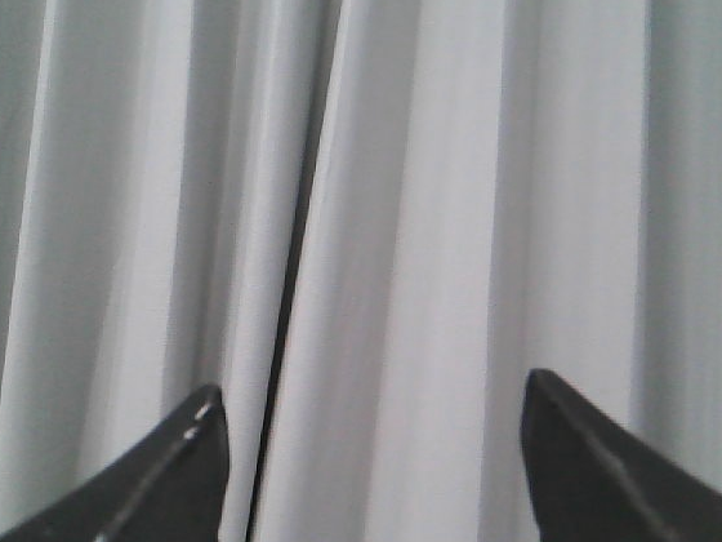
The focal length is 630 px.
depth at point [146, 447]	3.6 inches.
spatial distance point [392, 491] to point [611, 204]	15.0 inches.
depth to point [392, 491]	26.7 inches.
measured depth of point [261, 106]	25.5 inches.
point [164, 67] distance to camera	25.1 inches.
